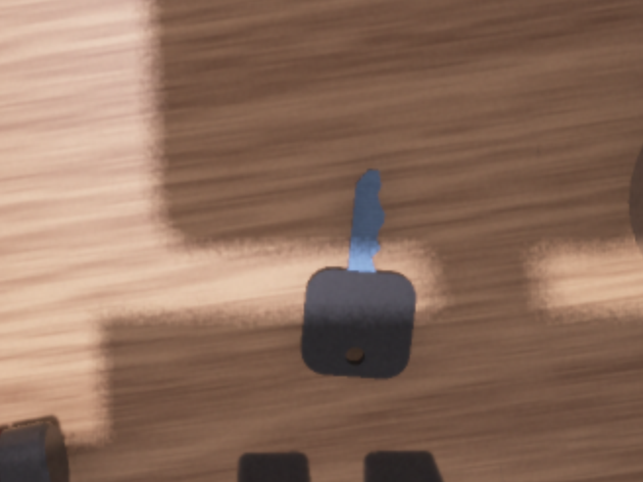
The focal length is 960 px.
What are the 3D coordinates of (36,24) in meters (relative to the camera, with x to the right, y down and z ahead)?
(-0.056, -0.042, 0.186)

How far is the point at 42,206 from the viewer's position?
193 mm

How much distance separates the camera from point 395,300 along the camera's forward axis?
19.8 cm

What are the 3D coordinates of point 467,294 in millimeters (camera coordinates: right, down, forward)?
(30, 11, 202)

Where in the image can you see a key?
(359, 302)

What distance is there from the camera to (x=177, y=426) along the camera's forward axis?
0.204m

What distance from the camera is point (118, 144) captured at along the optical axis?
0.628ft

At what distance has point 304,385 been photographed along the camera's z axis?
0.204 m

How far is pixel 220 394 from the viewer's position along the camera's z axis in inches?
8.00

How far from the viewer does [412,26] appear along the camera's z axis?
0.190 meters

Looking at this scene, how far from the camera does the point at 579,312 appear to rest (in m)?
0.204
